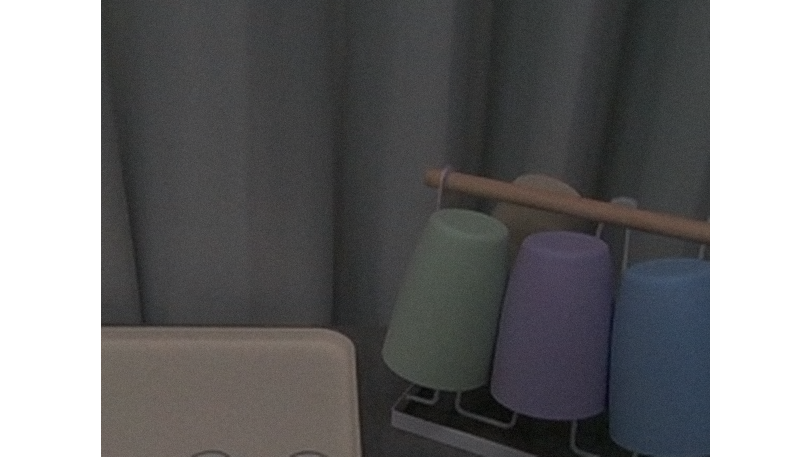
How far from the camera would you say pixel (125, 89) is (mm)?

687

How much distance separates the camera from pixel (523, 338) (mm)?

543

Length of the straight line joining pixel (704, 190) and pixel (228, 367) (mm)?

427

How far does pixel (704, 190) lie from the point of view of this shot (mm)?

745

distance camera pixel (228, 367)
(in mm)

687

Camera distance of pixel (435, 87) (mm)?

701

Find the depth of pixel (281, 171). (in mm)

710

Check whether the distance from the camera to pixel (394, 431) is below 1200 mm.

Yes

